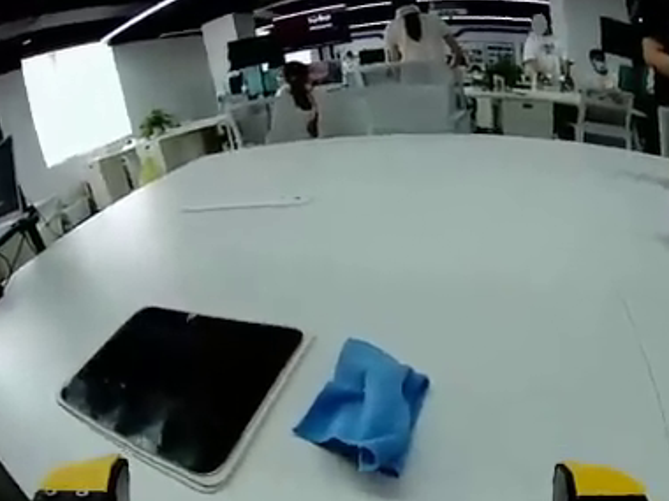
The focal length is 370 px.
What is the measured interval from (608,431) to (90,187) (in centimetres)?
562.7

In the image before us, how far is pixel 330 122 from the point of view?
4.110 ft

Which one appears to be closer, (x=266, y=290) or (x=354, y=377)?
(x=354, y=377)

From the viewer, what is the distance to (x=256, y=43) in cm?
332.8

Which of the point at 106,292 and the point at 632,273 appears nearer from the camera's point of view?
the point at 632,273

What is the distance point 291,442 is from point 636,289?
0.38m

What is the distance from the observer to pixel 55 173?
152.53 inches

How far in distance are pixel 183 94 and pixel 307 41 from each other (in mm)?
3584

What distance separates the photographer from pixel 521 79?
286.4cm

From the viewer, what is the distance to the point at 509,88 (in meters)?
2.65

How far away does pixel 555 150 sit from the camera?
0.82 metres

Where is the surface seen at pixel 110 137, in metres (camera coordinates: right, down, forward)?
(-3.197, -1.750, 4.501)

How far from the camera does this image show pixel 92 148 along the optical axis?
430.8cm

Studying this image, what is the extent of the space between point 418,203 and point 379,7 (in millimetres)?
6255

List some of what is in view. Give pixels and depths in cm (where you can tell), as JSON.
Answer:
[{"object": "cloth", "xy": [367, 401], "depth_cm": 21.4}, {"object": "mirror", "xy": [182, 384]}]

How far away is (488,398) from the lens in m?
0.23

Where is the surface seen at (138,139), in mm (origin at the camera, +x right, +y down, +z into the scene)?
(-2622, -1593, 4388)

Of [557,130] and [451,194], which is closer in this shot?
[451,194]
